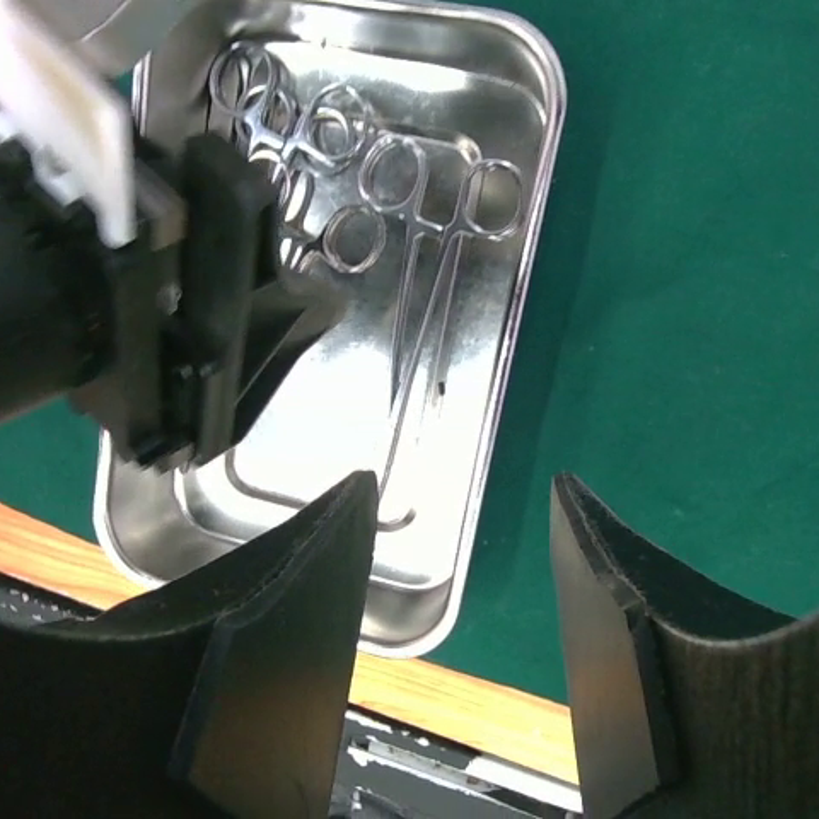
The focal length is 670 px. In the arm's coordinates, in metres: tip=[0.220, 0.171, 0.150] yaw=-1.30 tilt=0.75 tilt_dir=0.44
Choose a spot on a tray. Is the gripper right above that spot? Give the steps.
Tray: pixel (463, 81)
Spot straight below the gripper: (524, 410)
Error right in the image ≈ -0.024 m
Error up in the image ≈ 0.132 m
Image right, in the arm's axes = (cos(yaw), sin(yaw)) = (cos(-1.30), sin(-1.30)) = (0.267, -0.964)
Image up, in the arm's axes = (-sin(yaw), cos(yaw)) = (0.964, 0.267)
Move = error right · image right + error up · image up = -0.024 · (0.267, -0.964) + 0.132 · (0.964, 0.267) = (0.121, 0.058) m
Target = tip + move = (0.220, 0.171) + (0.121, 0.058) = (0.341, 0.229) m
Distance to move = √(0.121² + 0.058²) = 0.134 m
Lined up (within 0.02 m)? 0.134 ≥ 0.02, so no
